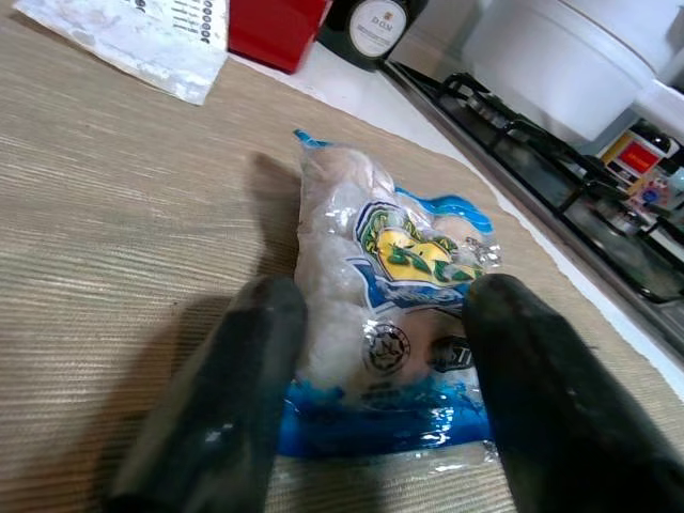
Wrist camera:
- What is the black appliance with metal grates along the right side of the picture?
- It's a gas stove top with a large white pot sitting on it.
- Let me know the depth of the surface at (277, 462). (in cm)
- 8.8 centimetres
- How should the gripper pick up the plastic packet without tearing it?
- Close gently around its sides and lift slowly, since the thin plastic could rip if squeezed hard.
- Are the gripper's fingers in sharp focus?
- No, they're blurry.
